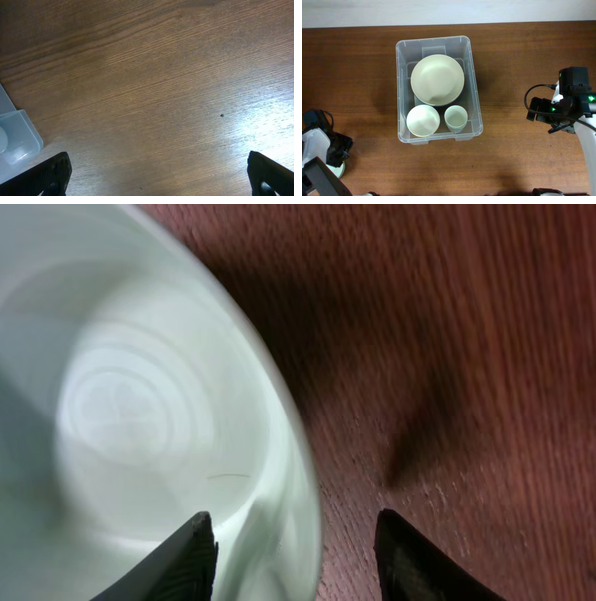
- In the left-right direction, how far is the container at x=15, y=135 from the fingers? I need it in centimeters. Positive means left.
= 22.3
